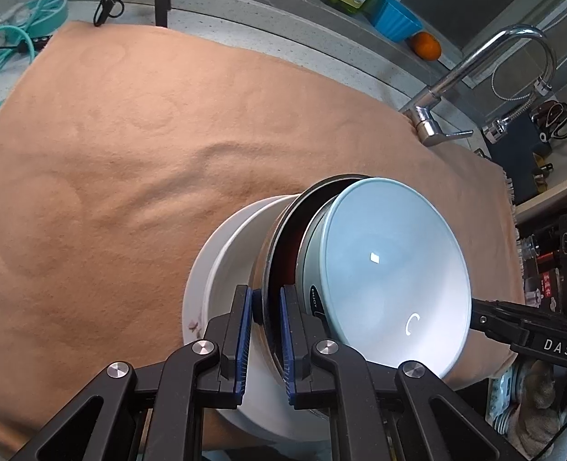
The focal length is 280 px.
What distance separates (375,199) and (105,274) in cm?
18.7

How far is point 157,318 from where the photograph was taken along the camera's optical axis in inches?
7.11

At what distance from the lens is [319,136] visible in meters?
0.31

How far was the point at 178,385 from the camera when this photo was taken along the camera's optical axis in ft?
0.20

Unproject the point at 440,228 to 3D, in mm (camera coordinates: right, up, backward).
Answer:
(96, 1, -153)

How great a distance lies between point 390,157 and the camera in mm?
356

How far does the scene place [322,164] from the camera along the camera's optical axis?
291 millimetres

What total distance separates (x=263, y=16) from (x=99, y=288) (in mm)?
470

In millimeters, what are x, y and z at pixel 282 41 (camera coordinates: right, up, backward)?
(3, 330, -412)

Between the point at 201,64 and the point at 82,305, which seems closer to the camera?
the point at 82,305

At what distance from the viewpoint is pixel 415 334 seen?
136 mm

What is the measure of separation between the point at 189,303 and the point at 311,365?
0.376 feet

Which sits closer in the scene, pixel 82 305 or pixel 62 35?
pixel 82 305

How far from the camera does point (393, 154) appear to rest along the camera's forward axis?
36.4 centimetres

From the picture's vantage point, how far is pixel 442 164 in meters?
0.42

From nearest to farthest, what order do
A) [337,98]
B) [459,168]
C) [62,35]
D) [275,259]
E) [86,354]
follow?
[275,259] → [86,354] → [62,35] → [337,98] → [459,168]

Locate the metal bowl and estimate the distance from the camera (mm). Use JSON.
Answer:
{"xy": [280, 236], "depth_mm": 129}

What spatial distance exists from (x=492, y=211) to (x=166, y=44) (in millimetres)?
659
